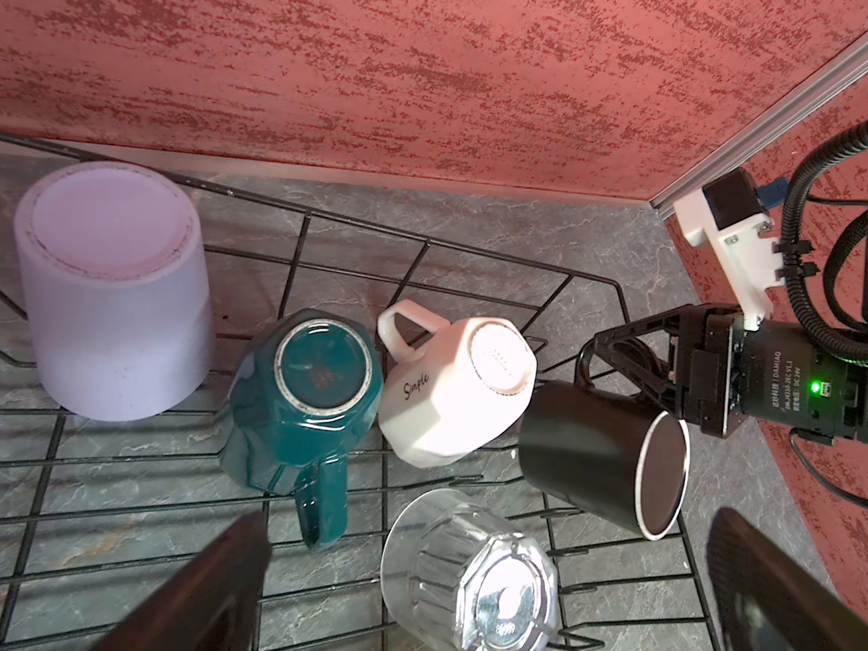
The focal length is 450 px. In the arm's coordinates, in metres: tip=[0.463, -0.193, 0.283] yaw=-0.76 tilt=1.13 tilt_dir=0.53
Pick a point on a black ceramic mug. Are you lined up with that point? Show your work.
Black ceramic mug: at (592, 450)
Going straight down, the gripper lands at: (266, 583)
Error right in the picture ≈ 0.160 m
Error up in the picture ≈ 0.065 m
Picture right, in the arm's axes = (cos(yaw), sin(yaw)) = (cos(-0.76), sin(-0.76)) = (0.725, -0.689)
Picture up, in the arm's axes = (-sin(yaw), cos(yaw)) = (0.689, 0.725)
Move = error right × picture right + error up × picture up = 0.160 × (0.725, -0.689) + 0.065 × (0.689, 0.725) = (0.161, -0.063) m
Target = tip + move = (0.463, -0.193) + (0.161, -0.063) = (0.624, -0.256) m
Length of the move = √(0.161² + (-0.063)²) = 0.173 m
Lined up (within 0.02 m)? 0.173 ≥ 0.02, so no
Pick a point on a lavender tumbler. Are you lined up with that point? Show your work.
Lavender tumbler: at (118, 312)
Going straight down, the gripper lands at: (266, 583)
Error right in the picture ≈ -0.102 m
Error up in the picture ≈ 0.085 m
Picture right, in the arm's axes = (cos(yaw), sin(yaw)) = (cos(-0.76), sin(-0.76)) = (0.725, -0.689)
Picture up, in the arm's axes = (-sin(yaw), cos(yaw)) = (0.689, 0.725)
Move = error right × picture right + error up × picture up = -0.102 × (0.725, -0.689) + 0.085 × (0.689, 0.725) = (-0.015, 0.132) m
Target = tip + move = (0.463, -0.193) + (-0.015, 0.132) = (0.448, -0.061) m
Length of the move = √((-0.015)² + 0.132²) = 0.133 m
Lined up (within 0.02 m)? 0.133 ≥ 0.02, so no
